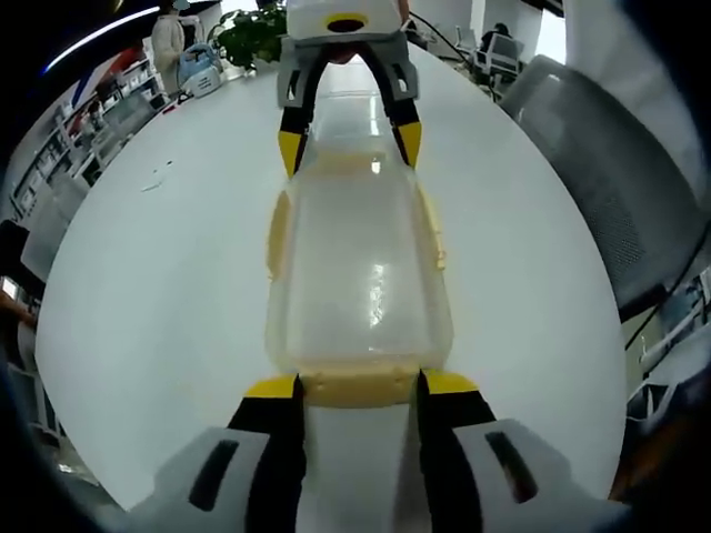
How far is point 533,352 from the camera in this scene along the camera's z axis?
0.124 m

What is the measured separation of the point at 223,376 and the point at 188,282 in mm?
88

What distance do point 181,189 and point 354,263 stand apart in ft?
0.837

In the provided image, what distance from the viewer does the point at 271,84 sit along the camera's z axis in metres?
0.409

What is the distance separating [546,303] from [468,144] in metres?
0.203

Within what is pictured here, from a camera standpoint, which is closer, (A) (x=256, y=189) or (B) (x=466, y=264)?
(B) (x=466, y=264)

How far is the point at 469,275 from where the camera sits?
0.154m

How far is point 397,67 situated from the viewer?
139 mm

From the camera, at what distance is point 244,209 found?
0.194m

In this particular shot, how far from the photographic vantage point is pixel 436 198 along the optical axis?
0.626ft

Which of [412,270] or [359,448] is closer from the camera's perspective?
[359,448]

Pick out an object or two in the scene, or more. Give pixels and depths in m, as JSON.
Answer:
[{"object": "food container", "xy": [358, 283], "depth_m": 0.143}, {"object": "white worktop", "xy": [166, 289], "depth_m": 0.157}]

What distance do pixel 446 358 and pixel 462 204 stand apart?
131 millimetres

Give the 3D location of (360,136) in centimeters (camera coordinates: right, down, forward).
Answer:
(0.1, -14.6, 23.7)

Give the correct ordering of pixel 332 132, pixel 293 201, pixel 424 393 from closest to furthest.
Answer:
pixel 424 393
pixel 293 201
pixel 332 132

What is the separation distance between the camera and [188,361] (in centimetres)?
12.8

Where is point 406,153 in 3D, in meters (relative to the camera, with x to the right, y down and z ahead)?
(0.042, -0.101, 0.192)

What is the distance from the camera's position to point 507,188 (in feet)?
0.654
